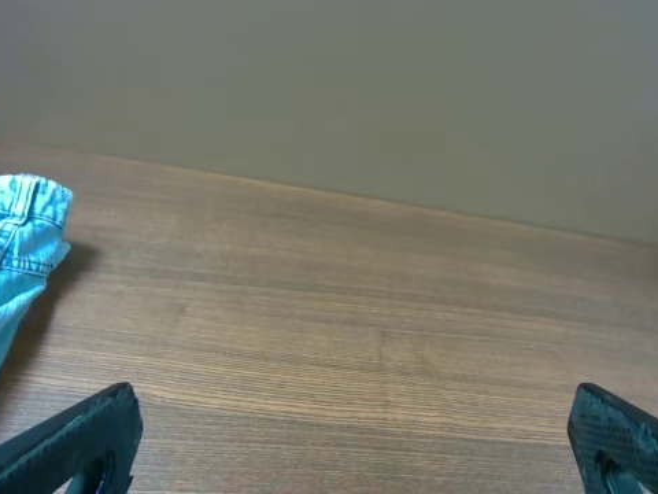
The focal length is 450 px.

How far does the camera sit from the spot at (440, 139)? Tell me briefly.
I'd say 57.4 cm.

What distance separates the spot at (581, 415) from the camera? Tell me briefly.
8.8 cm from the camera.

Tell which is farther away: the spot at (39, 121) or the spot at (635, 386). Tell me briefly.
It's the spot at (39, 121).

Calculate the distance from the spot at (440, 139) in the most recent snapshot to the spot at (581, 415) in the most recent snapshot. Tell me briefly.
Looks like 52.6 cm.

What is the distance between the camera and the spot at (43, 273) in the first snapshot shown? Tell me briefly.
The spot at (43, 273) in the first snapshot shown sits about 34.2 cm away.

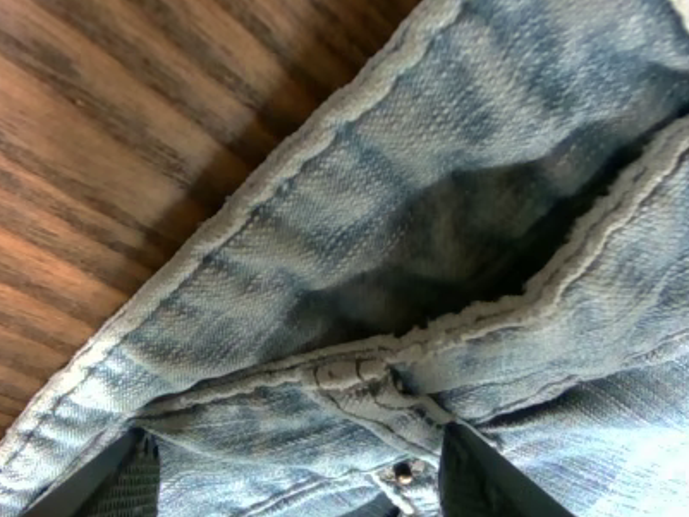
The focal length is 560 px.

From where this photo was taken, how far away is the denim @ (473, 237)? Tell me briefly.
8.0 cm, roughly.

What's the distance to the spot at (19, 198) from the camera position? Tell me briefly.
Roughly 6.0 cm from the viewpoint.

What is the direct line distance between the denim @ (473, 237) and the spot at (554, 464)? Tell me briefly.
I get 7.1 cm.

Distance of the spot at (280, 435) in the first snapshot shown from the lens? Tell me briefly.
The spot at (280, 435) in the first snapshot shown sits about 28.0 cm away.

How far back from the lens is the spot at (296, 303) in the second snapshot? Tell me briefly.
Roughly 8.0 cm.

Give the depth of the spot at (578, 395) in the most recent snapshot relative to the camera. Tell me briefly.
I'd say 10.7 cm.

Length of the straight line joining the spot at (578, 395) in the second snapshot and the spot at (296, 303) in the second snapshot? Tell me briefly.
I'd say 6.0 cm.

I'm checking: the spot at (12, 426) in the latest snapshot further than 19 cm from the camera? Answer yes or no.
no

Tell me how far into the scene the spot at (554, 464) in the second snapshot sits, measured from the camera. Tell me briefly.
12.4 cm.

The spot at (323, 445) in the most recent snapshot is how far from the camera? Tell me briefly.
That's 10.1 cm.

